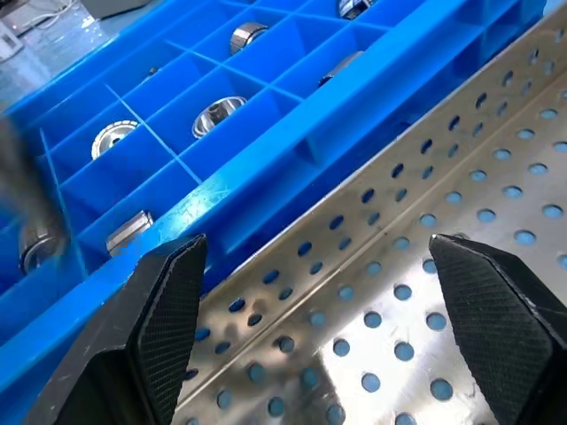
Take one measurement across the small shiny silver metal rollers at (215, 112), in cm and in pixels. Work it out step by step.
Physical size ≈ 2.9 cm
Edges: (192, 132), (236, 96)
Size in the image = √((236 - 192)² + (132 - 96)²) = 57 px
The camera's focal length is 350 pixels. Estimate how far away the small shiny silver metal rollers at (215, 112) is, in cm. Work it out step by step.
Distance = focal length · physical size / size in the image = 350 · 2.9 / 57 = 17.8 cm
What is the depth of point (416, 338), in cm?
11.8
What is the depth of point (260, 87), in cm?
17.1
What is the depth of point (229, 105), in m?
0.18
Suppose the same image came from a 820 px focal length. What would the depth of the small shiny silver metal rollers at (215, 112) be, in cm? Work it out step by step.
Distance = focal length · physical size / size in the image = 820 · 2.9 / 57 = 41.7 cm
